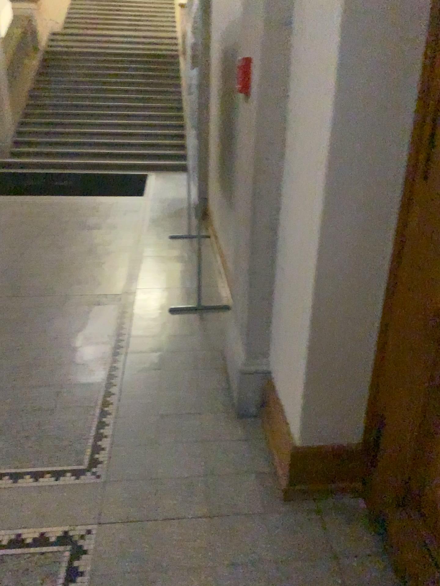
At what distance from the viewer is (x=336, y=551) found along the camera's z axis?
163 cm

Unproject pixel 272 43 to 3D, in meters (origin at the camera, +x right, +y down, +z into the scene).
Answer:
(0.19, -0.87, 1.73)

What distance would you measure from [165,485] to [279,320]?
2.63ft

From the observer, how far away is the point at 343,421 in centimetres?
178

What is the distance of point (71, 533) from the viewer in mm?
1670

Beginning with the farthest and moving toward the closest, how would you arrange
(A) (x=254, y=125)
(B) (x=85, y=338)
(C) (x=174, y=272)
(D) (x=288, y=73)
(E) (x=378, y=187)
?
(C) (x=174, y=272)
(B) (x=85, y=338)
(A) (x=254, y=125)
(D) (x=288, y=73)
(E) (x=378, y=187)

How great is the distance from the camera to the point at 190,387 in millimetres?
2514

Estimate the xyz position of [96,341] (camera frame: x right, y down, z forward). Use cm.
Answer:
(-75, 33, 295)

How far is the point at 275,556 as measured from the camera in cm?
161

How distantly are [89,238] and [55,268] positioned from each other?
2.92 ft

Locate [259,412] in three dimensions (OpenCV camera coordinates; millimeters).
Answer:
(187, 589, 2271)

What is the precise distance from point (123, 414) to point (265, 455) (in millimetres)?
705

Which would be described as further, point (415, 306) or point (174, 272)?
point (174, 272)

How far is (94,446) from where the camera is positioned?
2.08 m

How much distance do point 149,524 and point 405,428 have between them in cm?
94

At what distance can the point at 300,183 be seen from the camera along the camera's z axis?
66.7 inches

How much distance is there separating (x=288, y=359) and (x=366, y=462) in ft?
1.54

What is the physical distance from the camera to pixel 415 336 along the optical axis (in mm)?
1397

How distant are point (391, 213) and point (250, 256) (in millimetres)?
714

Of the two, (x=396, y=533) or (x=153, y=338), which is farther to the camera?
(x=153, y=338)

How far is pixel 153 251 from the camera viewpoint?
4555 mm

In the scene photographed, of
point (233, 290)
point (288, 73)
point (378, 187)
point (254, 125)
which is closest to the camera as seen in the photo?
point (378, 187)
